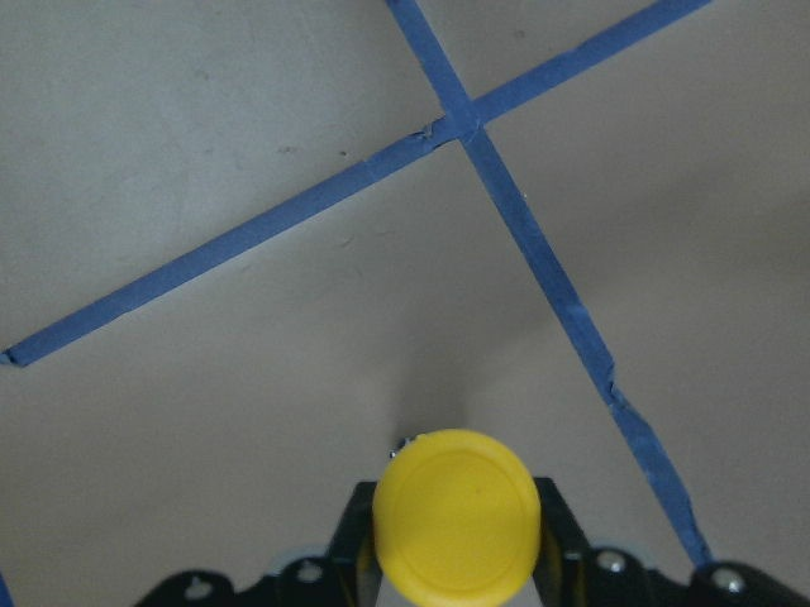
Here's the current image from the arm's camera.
<question>whats the distance gripper tips -> the yellow cap at (457,500)
(in inches) No need to be exact. Reply in plain English.</question>
<answer>Straight-line range from the fingertips to the yellow cap at (457,500): 1 inch.</answer>
